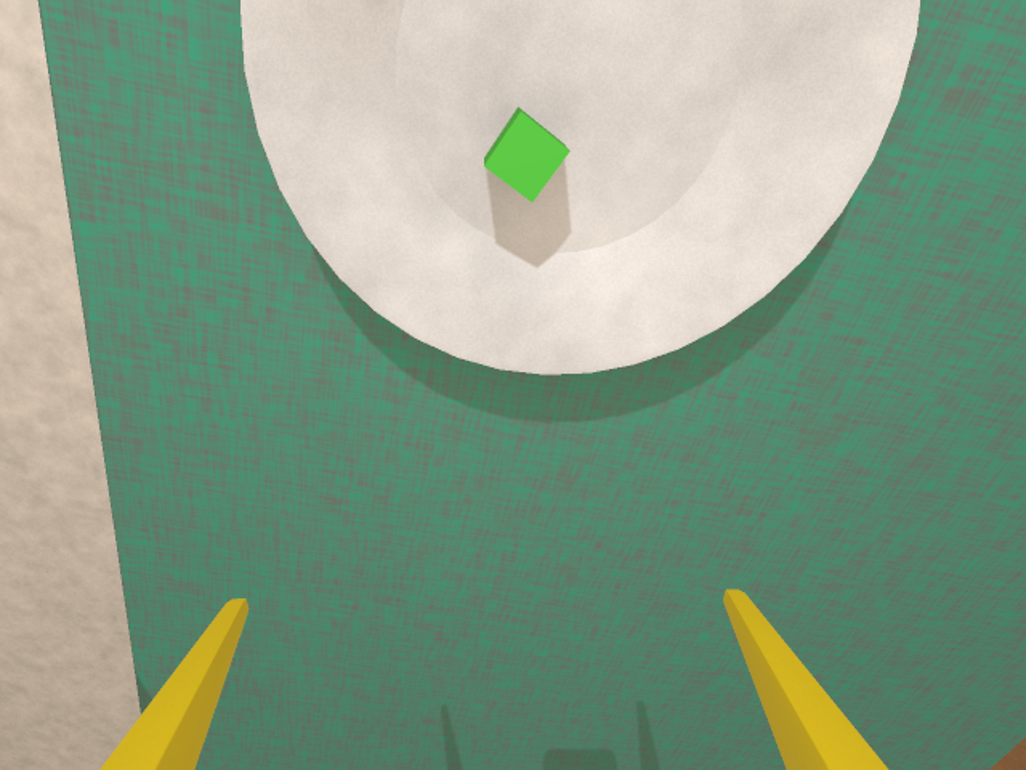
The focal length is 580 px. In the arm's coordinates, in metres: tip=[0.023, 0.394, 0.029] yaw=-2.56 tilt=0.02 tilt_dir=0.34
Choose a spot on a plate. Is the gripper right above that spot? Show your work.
Plate: pixel (642, 190)
Where the gripper would land: (487, 362)
Gap right in the picture ≈ 0.058 m
Gap up in the picture ≈ 0.062 m
Picture right, in the arm's axes = (cos(yaw), sin(yaw)) = (cos(-2.56), sin(-2.56)) = (-0.836, -0.549)
Picture up, in the arm's axes = (-sin(yaw), cos(yaw)) = (0.549, -0.836)
Move = gap right * picture right + gap up * picture up = 0.058 * (-0.836, -0.549) + 0.062 * (0.549, -0.836) = (-0.014, -0.084) m
Goal = tip + move = (0.023, 0.394) + (-0.014, -0.084) = (0.009, 0.310) m
Distance to move = sqrt((-0.014)^2 + (-0.084)^2) = 0.085 m
Lined up (within 0.02 m)? 0.085 >= 0.02, so no
